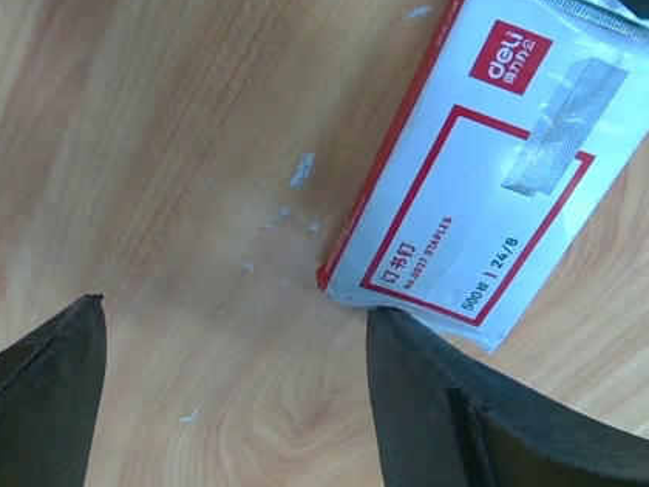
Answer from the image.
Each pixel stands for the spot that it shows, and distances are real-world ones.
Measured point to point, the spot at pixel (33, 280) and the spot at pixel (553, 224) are 117 mm apart.
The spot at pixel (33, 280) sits 156 mm from the camera.
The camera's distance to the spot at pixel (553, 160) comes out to 123 mm.
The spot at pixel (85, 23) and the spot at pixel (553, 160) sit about 91 mm from each other.
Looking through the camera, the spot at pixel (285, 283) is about 154 mm away.
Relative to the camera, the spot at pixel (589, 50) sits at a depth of 113 mm.
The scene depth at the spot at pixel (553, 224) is 131 mm.
